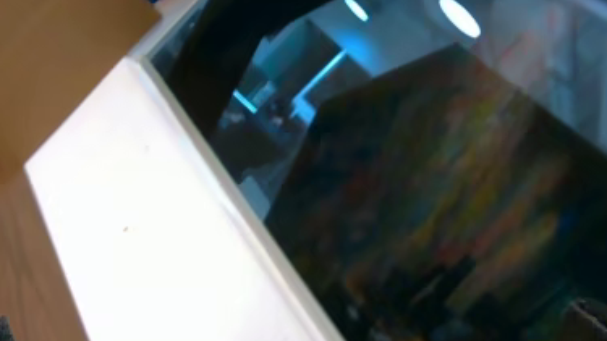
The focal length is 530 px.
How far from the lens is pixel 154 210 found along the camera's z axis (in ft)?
3.156

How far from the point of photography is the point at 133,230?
968 millimetres

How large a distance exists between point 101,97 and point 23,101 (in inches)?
6.26

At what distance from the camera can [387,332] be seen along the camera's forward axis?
29.73 inches

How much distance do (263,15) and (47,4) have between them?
415 mm

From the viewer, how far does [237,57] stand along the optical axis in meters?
1.052

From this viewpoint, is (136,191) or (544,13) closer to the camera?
(136,191)

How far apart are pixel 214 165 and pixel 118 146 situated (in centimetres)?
24.0

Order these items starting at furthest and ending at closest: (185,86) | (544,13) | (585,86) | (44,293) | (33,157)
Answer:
(544,13)
(585,86)
(33,157)
(185,86)
(44,293)

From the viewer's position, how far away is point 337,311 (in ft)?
2.604

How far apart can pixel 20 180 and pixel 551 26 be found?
7.054 feet

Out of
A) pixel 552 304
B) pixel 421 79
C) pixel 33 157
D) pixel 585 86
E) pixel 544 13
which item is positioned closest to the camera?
pixel 552 304

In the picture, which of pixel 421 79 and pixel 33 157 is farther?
pixel 33 157

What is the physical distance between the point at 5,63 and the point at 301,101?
0.589 metres

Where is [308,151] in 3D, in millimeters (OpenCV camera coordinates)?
(7, -34, 908)

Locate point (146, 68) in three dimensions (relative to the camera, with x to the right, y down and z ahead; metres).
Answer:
(-0.347, -0.225, 1.132)

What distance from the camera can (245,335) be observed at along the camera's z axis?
800 millimetres

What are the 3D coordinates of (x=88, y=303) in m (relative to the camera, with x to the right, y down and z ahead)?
(-0.405, 0.250, 0.961)

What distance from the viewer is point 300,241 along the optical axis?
0.858m

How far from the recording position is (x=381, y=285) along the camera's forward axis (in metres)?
0.781

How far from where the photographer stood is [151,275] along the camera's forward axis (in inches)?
36.03

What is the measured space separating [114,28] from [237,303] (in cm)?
63.5

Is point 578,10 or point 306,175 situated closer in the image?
point 306,175
